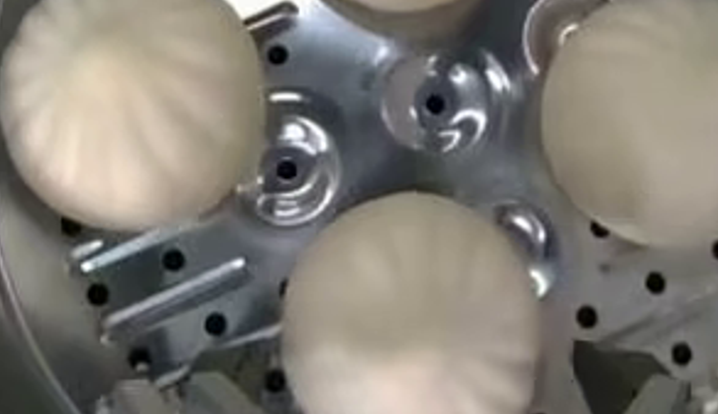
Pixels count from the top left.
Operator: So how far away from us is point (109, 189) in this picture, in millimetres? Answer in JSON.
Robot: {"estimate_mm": 218}
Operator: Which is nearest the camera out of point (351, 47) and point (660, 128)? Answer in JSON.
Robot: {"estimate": "point (660, 128)"}
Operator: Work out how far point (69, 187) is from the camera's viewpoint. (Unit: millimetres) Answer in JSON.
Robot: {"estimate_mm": 218}
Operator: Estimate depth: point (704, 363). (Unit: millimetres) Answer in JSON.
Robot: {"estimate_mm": 251}
